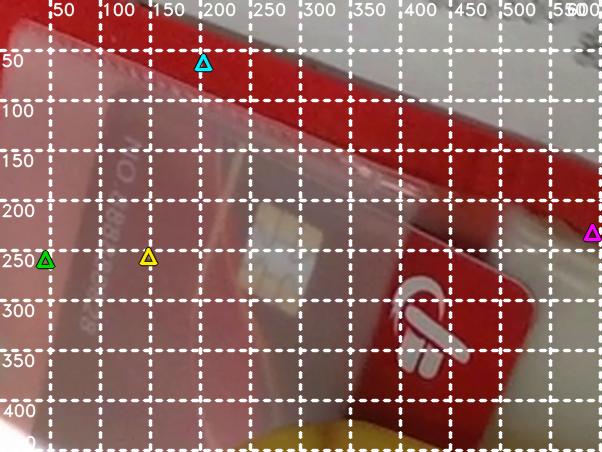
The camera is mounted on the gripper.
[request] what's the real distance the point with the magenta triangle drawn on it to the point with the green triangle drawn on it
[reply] 6.9 centimeters
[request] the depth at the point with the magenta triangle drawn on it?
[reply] 8.3 centimeters
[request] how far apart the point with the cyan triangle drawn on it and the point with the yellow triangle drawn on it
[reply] 2.5 centimeters
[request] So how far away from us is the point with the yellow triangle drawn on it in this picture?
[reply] 10.6 centimeters
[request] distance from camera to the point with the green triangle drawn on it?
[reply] 11.4 centimeters
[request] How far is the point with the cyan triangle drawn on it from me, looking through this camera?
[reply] 9.7 centimeters
